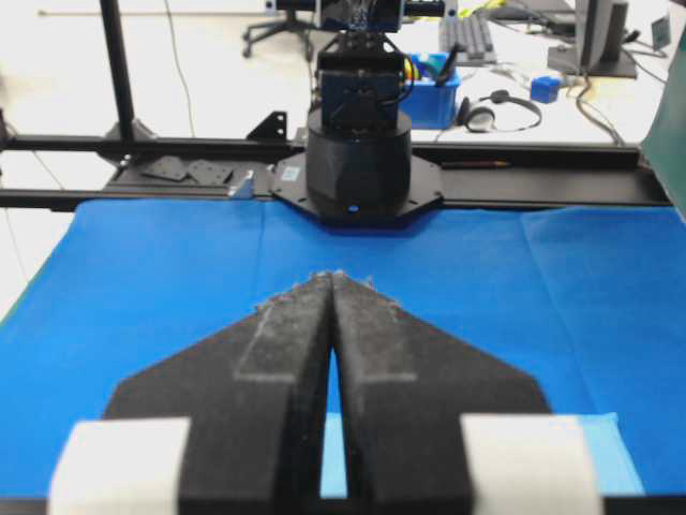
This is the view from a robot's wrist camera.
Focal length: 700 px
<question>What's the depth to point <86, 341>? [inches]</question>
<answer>Close to 22.9in.</answer>
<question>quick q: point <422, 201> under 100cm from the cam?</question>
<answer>Yes.</answer>
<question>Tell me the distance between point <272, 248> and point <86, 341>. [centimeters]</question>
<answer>The distance is about 21.0cm.</answer>
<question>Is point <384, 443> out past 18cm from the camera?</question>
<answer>No.</answer>
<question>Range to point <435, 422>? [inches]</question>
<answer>It's roughly 3.0in from the lens.</answer>
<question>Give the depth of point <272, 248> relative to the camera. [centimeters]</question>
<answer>Around 71.3cm.</answer>
